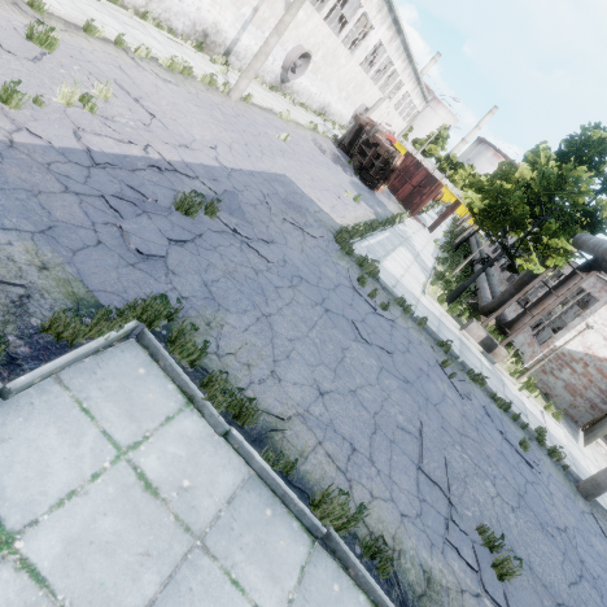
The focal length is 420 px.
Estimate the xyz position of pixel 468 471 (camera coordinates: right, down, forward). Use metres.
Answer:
(3.20, 3.19, 8.05)

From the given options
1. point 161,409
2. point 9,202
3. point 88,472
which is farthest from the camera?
point 9,202

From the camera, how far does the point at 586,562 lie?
8.72m

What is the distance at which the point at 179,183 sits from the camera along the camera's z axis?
840 centimetres

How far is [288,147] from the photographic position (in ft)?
59.2

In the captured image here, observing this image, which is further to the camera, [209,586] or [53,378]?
[53,378]

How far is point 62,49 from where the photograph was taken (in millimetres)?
9067

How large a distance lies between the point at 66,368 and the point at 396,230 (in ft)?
63.2

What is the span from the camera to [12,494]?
3198mm

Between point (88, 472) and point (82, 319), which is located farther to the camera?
point (82, 319)

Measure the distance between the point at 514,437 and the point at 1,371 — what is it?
37.3ft

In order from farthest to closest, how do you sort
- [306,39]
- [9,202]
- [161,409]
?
[306,39] → [9,202] → [161,409]

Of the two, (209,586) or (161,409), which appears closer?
(209,586)

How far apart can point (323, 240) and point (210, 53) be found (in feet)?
49.0

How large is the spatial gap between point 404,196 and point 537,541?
2648 cm

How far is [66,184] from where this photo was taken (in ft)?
19.7

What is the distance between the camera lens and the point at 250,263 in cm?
803

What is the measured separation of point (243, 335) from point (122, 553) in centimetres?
320

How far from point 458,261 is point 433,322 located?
14.8m

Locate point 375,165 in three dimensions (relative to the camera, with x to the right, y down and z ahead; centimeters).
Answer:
(457, -877, 2533)

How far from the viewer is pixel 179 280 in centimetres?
619

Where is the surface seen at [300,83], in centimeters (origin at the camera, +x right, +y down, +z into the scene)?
(-19, -1620, 2940)

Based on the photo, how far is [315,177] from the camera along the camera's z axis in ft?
57.3
